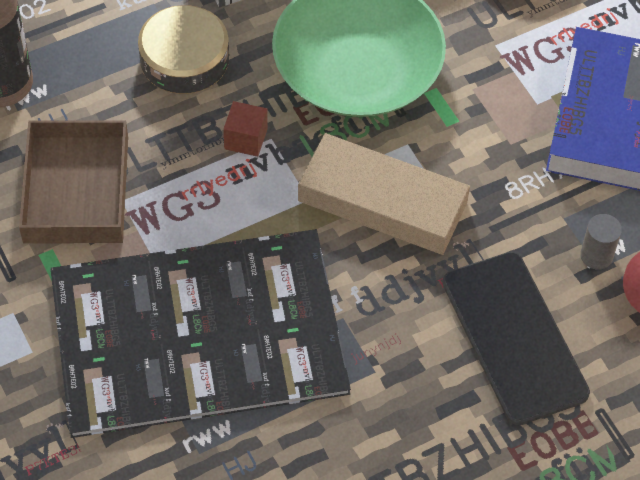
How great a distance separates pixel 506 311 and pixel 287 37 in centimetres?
34.7

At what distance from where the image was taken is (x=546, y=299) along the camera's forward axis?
5.061 feet

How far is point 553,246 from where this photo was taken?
1571 millimetres

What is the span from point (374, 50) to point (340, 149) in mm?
139

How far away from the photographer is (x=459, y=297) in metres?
1.533

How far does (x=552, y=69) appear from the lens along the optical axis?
5.497ft

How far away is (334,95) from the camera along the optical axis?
1650mm

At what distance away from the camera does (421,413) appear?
4.863 ft

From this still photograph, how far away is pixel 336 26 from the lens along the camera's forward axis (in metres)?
1.689

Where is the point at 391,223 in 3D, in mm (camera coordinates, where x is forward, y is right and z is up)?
(1556, 64, 15)

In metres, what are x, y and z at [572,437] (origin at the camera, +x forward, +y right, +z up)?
(1.473, 0.213, -0.166)

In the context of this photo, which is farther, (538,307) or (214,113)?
(214,113)

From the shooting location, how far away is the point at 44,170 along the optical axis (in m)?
1.601

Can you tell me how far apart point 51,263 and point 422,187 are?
337 mm

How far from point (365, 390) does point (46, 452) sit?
0.897 ft

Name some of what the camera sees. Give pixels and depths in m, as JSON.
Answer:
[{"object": "phone", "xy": [515, 338], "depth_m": 1.512}, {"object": "can", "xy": [183, 49], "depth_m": 1.637}]

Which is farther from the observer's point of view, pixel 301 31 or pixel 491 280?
pixel 301 31

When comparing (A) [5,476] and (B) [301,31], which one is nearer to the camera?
(A) [5,476]
